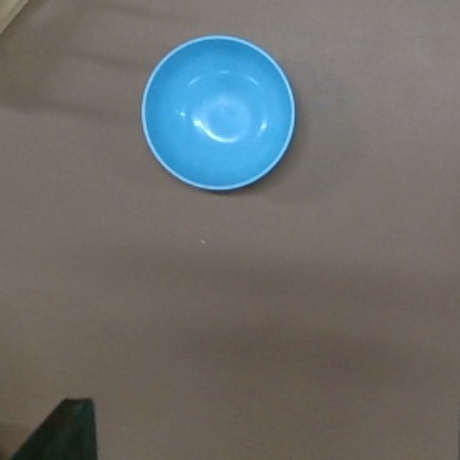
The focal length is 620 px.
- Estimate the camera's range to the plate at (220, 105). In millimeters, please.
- 574 mm
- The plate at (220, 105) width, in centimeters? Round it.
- 13 cm
